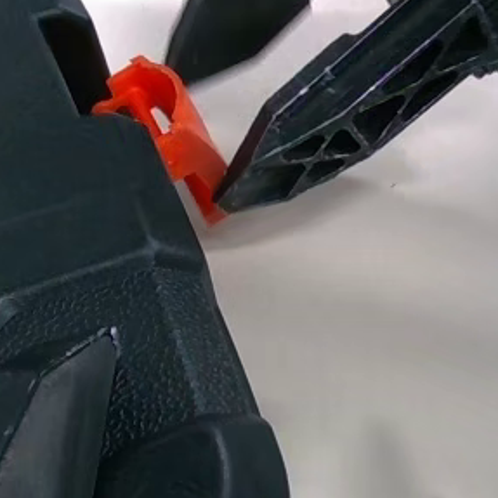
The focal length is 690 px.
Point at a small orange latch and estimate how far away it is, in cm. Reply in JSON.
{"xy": [144, 87], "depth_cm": 15.8}
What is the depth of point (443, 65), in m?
0.158
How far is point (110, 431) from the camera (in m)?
0.098
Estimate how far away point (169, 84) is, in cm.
15.9
